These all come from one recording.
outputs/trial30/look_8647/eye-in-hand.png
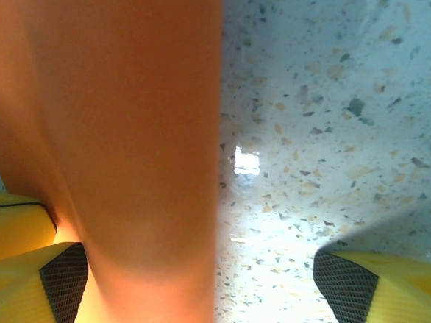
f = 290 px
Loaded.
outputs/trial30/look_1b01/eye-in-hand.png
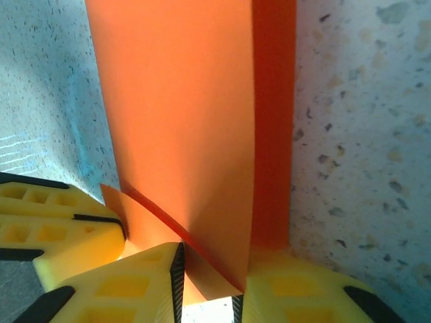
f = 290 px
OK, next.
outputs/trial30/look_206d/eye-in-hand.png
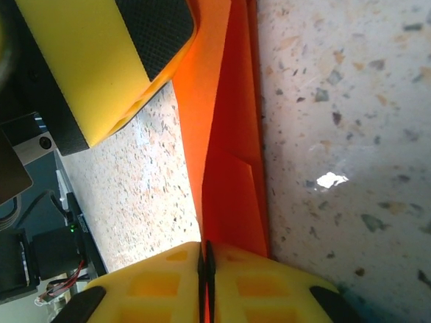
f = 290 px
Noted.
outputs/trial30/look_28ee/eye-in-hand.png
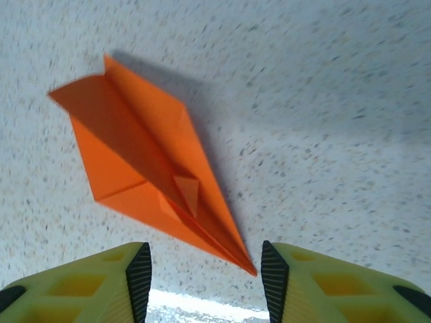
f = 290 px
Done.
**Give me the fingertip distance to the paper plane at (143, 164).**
11.8 cm

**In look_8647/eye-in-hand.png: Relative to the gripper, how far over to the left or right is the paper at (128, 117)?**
left: 2.0 cm

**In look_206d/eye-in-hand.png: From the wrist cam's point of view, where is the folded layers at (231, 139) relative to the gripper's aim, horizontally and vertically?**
right: 0.7 cm, then up: 3.9 cm

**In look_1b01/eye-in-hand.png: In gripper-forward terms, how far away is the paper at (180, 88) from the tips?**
1.8 cm

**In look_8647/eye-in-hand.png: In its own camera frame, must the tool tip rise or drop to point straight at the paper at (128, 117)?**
up

